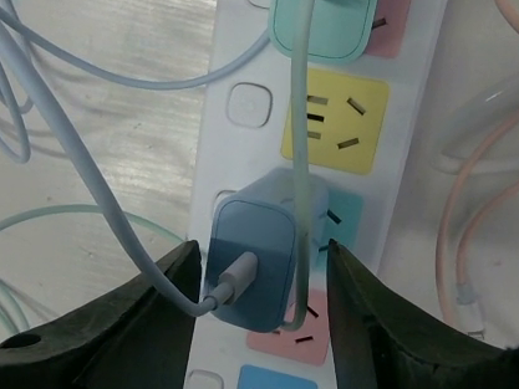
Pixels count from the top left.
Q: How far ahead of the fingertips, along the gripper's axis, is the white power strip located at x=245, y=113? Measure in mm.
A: approx. 58 millimetres
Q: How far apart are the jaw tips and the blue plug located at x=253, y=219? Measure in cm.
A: approx. 1.5 centimetres
